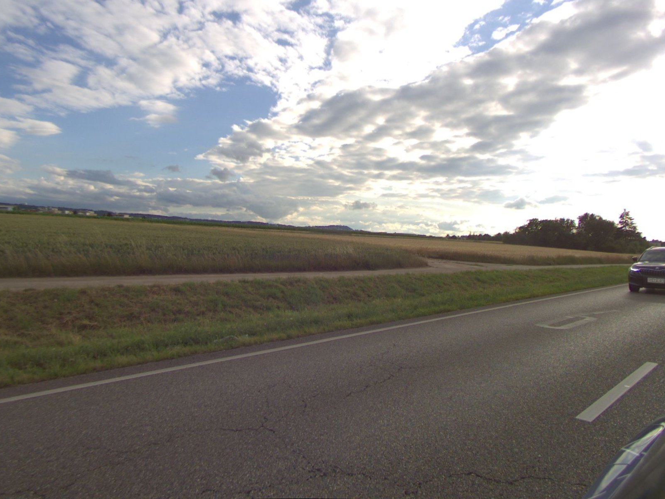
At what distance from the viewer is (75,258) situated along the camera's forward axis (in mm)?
11827

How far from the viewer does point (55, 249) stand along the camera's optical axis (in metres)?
12.5

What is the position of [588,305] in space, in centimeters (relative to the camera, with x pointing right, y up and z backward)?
(671, -141, -1140)

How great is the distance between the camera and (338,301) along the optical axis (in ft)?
40.4

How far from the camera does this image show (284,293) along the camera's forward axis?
37.9 feet

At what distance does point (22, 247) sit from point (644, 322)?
53.6ft

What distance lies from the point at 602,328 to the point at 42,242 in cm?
1576

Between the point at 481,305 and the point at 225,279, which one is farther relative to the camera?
the point at 225,279

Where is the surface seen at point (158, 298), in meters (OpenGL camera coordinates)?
(-3.96, -1.07, -9.14)

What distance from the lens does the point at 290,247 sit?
20.5 metres

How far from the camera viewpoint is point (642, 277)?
51.6 ft

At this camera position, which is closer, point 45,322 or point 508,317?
point 45,322

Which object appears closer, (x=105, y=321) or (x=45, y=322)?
(x=45, y=322)

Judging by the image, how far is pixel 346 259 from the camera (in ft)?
64.6

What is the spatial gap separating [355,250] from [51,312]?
14.5 metres

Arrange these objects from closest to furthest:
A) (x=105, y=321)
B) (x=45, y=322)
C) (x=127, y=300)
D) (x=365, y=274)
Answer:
(x=45, y=322) < (x=105, y=321) < (x=127, y=300) < (x=365, y=274)

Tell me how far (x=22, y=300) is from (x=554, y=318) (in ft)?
35.2

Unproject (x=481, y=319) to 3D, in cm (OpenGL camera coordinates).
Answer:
(310, -139, -886)

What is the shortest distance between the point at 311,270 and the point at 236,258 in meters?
3.53

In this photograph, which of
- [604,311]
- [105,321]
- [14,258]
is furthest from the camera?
[14,258]

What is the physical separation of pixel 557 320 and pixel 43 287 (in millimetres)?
11358

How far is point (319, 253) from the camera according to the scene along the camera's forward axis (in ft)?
62.0

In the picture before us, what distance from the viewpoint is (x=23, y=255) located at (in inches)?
464
